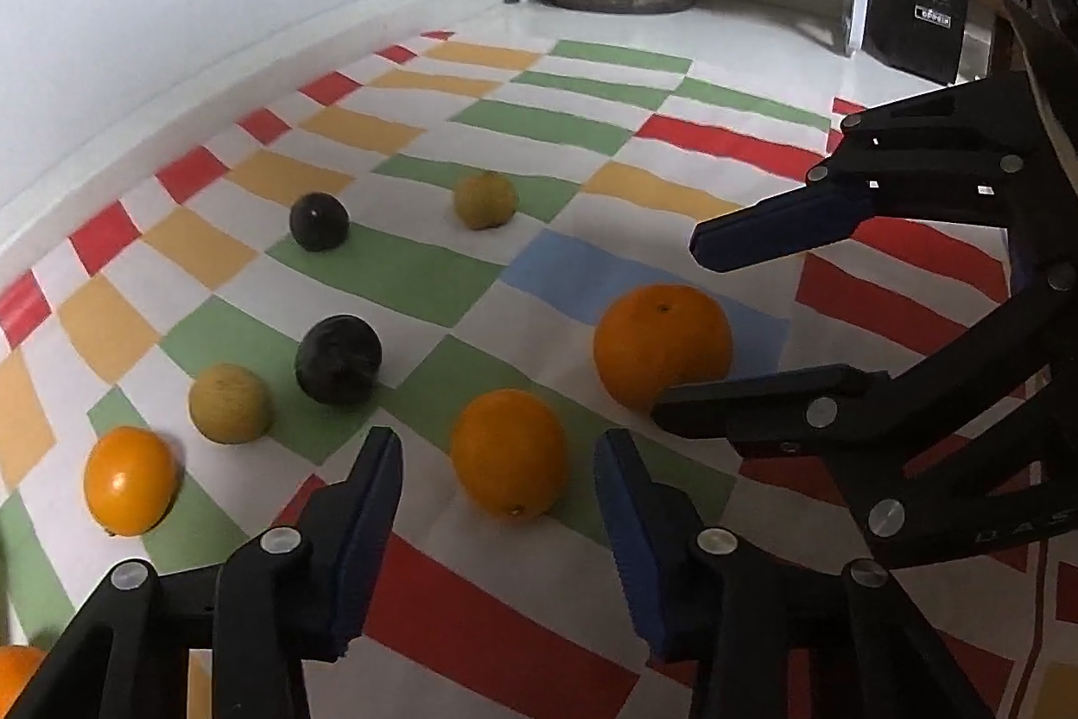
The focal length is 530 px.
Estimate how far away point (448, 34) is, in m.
0.46
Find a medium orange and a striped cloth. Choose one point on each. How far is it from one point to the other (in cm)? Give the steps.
Medium orange: pixel (509, 454), depth ≈ 12.6 cm
Striped cloth: pixel (504, 627), depth ≈ 11.6 cm
Gap across the image ≈ 4.4 cm
Depth gap = 12.6 - 11.6 = 1.0 cm
Total distance = √(gap across the image² + depth gap²) = √(4.4² + 1.0²) = 4.5 cm
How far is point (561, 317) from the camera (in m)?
0.19
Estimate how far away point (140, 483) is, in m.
0.13
